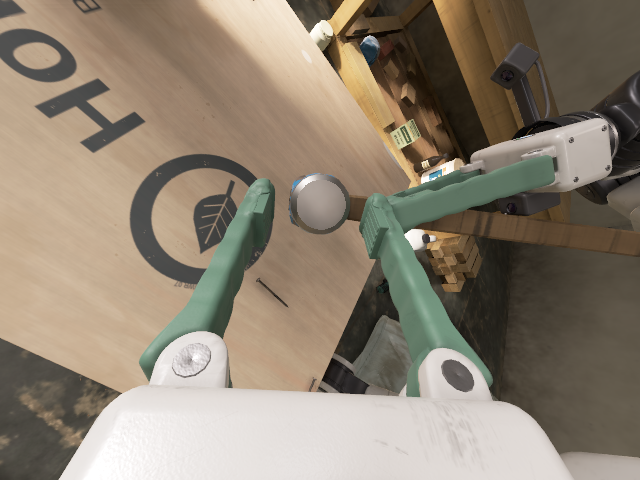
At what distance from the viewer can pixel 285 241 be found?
0.38m

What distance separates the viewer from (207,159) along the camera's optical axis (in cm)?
32.4

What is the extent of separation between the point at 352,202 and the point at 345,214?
1.85 inches

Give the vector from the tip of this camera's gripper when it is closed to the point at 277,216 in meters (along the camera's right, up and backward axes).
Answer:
(-0.065, 0.013, -0.198)

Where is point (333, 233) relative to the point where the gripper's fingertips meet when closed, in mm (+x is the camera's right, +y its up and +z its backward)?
(25, -11, -261)

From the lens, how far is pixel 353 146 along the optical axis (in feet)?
1.66

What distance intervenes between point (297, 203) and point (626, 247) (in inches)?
12.84

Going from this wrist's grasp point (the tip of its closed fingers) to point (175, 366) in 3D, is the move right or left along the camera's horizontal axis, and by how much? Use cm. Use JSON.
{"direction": "left", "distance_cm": 3.7}

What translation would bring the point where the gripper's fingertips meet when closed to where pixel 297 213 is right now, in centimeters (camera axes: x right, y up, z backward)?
(-1.4, -0.5, 1.4)

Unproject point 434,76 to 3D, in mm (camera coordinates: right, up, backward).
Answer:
(1138, 1625, -2415)

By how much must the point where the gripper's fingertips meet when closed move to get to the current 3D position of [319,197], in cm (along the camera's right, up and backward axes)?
(0.0, 0.5, 1.5)

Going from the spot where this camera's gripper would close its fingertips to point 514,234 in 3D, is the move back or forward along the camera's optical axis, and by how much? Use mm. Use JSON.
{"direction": "forward", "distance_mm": 51}

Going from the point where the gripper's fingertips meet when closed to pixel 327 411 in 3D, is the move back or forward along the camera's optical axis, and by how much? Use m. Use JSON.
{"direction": "back", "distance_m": 0.124}

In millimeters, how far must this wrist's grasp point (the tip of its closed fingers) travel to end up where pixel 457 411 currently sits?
139

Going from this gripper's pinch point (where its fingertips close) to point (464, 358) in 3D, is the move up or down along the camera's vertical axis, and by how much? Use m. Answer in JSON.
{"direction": "down", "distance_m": 0.061}

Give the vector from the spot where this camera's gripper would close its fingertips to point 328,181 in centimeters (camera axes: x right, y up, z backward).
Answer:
(0.6, 1.6, 1.6)

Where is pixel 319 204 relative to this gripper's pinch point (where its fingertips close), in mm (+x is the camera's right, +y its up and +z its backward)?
(0, 1, 15)

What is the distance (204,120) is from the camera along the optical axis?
12.97 inches

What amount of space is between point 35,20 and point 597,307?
3663 millimetres

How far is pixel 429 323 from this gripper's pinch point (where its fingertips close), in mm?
108
